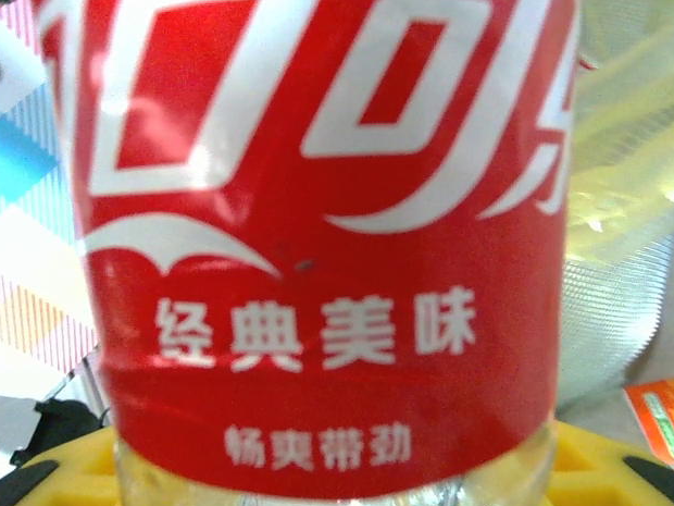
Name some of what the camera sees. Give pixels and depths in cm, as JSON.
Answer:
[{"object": "red label", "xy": [313, 261], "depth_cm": 5.5}, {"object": "orange label", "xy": [657, 420], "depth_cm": 25.2}]

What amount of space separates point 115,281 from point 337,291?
0.033m

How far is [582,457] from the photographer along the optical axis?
0.207ft

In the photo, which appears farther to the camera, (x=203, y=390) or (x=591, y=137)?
(x=591, y=137)

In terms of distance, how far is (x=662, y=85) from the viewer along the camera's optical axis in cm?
12.1

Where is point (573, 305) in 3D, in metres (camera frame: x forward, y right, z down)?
(0.216, 0.120, 0.026)

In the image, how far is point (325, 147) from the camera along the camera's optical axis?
53 millimetres

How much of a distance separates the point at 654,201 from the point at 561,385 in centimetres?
17.2

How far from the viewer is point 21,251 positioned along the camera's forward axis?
0.618m

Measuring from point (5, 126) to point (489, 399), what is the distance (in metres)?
0.711

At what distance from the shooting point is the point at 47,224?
62.8cm

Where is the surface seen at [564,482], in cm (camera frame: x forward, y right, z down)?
(5.8, 3.1, 3.1)

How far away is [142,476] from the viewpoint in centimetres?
5.9

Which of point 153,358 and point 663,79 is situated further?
point 663,79

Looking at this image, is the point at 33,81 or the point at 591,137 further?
the point at 33,81

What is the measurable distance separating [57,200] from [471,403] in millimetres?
723

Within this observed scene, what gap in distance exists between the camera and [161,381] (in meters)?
0.060

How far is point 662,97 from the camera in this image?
0.405ft
